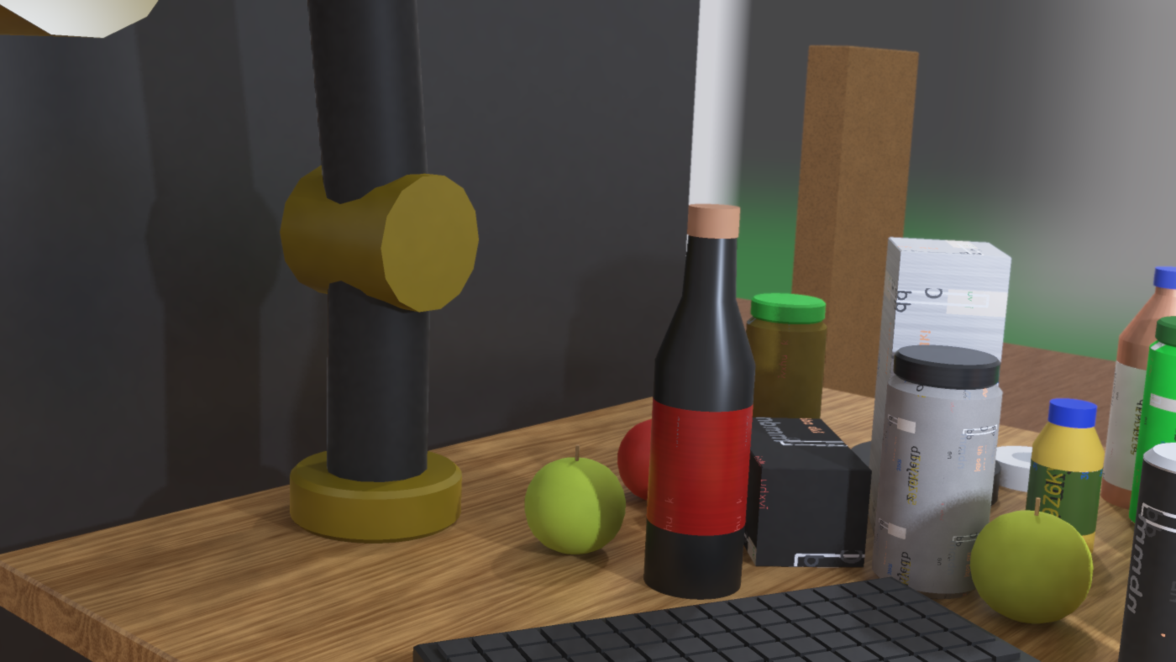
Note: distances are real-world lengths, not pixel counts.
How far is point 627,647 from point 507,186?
64.6 centimetres

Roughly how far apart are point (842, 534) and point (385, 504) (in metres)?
0.293

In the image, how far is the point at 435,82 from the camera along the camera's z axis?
1166 mm

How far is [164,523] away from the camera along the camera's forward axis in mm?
887

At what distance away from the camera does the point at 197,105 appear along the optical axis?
0.994 metres

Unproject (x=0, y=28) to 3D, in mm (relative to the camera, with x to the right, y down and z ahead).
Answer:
(-206, -106, 470)

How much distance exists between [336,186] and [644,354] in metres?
0.654

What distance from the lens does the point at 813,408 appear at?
103.0 centimetres

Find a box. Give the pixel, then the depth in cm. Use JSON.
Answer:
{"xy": [805, 496], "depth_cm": 84.8}

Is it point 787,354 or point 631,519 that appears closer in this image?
point 631,519

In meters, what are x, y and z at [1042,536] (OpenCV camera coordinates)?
(0.258, 0.116, 0.760)

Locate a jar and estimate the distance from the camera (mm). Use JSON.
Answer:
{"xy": [936, 466], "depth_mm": 793}

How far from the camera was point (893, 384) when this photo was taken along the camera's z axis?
0.812 meters

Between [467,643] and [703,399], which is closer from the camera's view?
[467,643]

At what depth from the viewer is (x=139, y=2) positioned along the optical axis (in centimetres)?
48.1

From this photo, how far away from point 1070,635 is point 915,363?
17.8 centimetres

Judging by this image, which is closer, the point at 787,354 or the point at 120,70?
the point at 120,70

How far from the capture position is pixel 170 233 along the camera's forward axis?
0.993 metres

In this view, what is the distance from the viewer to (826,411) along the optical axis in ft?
4.172
